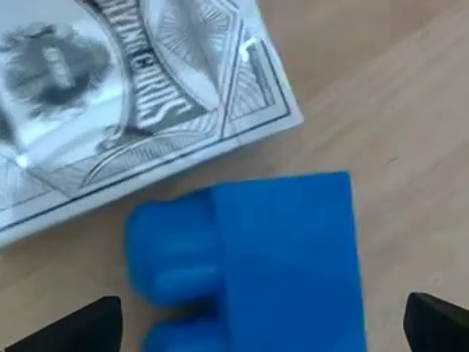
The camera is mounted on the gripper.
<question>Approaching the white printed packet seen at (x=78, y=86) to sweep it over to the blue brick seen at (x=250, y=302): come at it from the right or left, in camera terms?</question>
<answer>Left</answer>
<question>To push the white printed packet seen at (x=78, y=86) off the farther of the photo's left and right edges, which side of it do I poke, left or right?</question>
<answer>Left</answer>
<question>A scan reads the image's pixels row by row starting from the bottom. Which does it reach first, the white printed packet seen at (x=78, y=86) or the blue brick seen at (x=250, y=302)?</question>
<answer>The blue brick</answer>
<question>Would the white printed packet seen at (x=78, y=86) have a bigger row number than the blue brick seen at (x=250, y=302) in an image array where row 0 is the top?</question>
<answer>No</answer>
